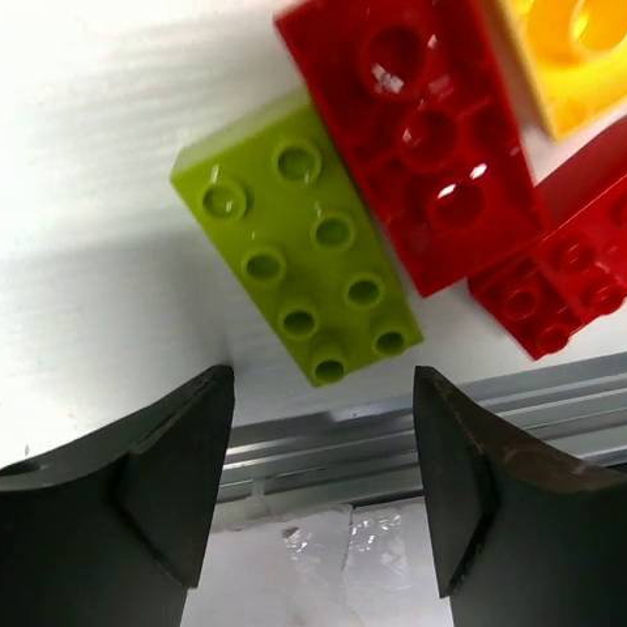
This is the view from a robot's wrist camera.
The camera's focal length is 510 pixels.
<question>The long red brick at pixel column 421, row 137 sits toward which compass direction, east or west, if this photo was taken with the camera level and looking north?</question>
<answer>east</answer>
<question>Viewing this image upside down (turned, not mirrored), which side of the lime green brick at pixel column 297, row 242 is the long red brick at pixel column 421, row 137 on, left or right?</question>
<answer>left</answer>
<question>Do you agree or disagree: the gripper isn't to the right of the yellow brick at pixel column 597, row 52 in the wrist camera image.</question>
<answer>agree</answer>
<question>To guard the yellow brick at pixel column 597, row 52 against a sideways collision with the lime green brick at pixel column 297, row 242, on which side of the yellow brick at pixel column 597, row 52 should a bumper go, left or right?</question>
<answer>left</answer>
